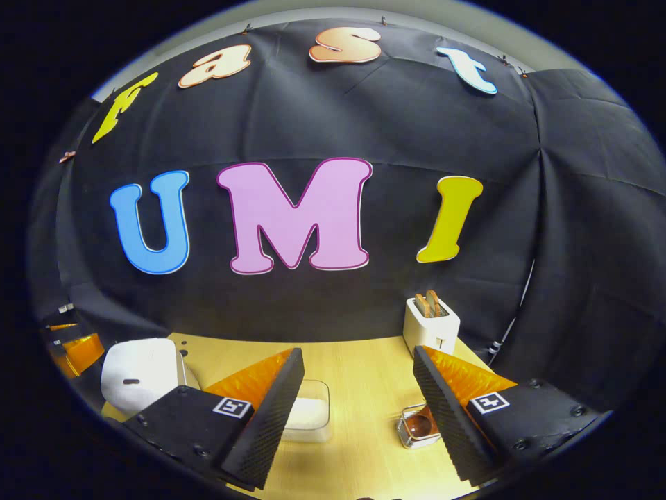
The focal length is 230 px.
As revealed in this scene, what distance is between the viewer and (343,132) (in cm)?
44.9

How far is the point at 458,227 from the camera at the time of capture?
574mm

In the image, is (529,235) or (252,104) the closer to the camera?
(252,104)

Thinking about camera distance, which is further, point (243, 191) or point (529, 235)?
point (529, 235)

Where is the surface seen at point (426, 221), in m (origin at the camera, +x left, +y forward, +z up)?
(-0.250, 0.556, 0.090)

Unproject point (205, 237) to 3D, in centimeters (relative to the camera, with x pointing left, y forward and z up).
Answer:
(32.7, 50.2, 3.9)

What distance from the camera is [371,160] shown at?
0.478 meters

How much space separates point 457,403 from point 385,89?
2.101ft

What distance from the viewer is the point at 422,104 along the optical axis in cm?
42.6

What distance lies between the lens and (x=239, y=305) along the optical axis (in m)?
0.609

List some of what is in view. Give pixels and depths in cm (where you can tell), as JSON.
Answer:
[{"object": "toaster", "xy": [431, 323], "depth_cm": 53.1}, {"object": "cooker", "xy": [137, 375]}, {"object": "rice box", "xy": [308, 417], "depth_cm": 36.0}, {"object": "chopstick holder", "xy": [414, 429]}]

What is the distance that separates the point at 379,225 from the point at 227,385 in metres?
0.513

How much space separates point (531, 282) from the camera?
1.697 feet

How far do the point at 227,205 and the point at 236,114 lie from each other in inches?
10.02

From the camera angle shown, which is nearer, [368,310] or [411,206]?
[411,206]

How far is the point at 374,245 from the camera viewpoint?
1.862 feet

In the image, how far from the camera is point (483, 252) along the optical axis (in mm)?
605

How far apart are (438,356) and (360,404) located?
0.468 meters
